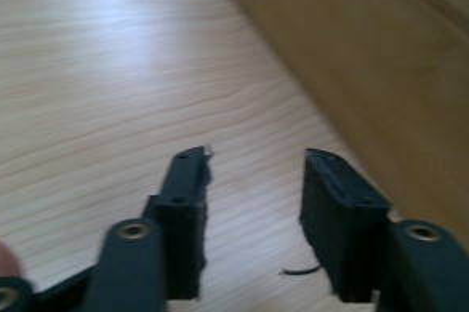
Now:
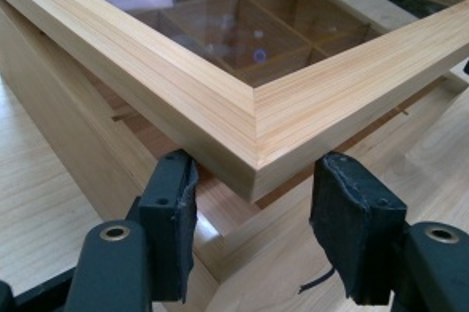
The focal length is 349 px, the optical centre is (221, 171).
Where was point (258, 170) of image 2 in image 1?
out of view
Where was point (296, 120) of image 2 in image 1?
out of view
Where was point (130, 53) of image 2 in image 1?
out of view
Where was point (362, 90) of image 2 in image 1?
out of view
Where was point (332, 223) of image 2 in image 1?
on the gripper
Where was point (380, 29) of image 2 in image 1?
out of view
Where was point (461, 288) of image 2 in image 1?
on the gripper
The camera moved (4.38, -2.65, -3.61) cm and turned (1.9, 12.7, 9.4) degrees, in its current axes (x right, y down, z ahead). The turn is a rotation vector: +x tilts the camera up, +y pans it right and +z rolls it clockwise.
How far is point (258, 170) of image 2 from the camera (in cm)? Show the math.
In image 1: out of view, so can't triangulate
Depth by eye: about 7.9 cm
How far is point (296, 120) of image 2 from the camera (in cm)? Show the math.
In image 1: out of view, so can't triangulate
Depth by eye: about 9.2 cm
